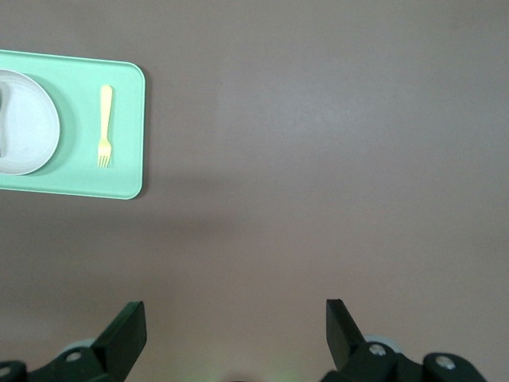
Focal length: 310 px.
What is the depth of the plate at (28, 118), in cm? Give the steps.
Real size ≈ 18.2 cm
Edge pixels: (30, 78), (30, 173)
Size in the image = 173 - 78 = 95 px
Distance = focal length × real size / size in the image = 310 × 18.2 / 95 = 59.4 cm
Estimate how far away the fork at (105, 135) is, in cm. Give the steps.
Real size ≈ 16.1 cm
Edge pixels: (104, 167), (107, 85)
Size in the image = √((107 - 104)² + (167 - 85)²) = 82 px
Distance = focal length × real size / size in the image = 310 × 16.1 / 82 = 60.9 cm
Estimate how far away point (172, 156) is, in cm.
61.8
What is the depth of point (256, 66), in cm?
59.0
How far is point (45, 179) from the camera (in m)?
0.619
